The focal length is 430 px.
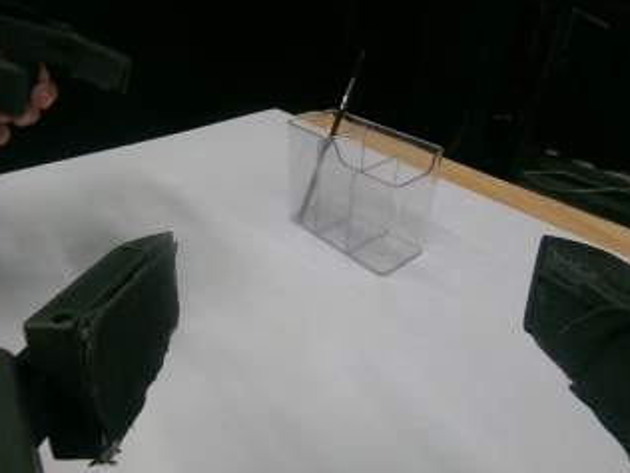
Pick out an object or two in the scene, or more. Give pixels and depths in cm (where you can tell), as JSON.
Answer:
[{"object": "organizer", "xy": [365, 194], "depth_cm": 34.4}, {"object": "stick", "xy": [331, 138]}]

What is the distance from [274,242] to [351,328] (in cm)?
12.6

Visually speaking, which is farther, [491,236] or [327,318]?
[491,236]

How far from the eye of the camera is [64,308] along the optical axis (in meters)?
0.067

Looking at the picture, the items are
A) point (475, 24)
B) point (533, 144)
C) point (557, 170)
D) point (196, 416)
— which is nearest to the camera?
point (196, 416)

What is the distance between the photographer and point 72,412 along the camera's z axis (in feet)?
0.222

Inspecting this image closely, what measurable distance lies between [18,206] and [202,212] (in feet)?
0.636

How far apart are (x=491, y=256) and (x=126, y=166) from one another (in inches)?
16.84

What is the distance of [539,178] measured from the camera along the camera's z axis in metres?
1.932

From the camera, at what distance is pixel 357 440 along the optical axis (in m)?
0.248

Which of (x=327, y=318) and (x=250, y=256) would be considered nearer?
(x=327, y=318)

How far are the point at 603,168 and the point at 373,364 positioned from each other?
2.121 metres

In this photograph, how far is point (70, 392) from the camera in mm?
66

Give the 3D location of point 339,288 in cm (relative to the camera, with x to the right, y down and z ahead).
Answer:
(2.0, 4.3, 35.6)

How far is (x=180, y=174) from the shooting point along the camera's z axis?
1.697ft

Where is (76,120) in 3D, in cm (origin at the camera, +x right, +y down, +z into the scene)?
(-59.8, -29.0, 107.3)

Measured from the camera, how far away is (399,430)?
0.833 ft

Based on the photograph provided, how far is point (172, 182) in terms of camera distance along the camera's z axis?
19.60 inches
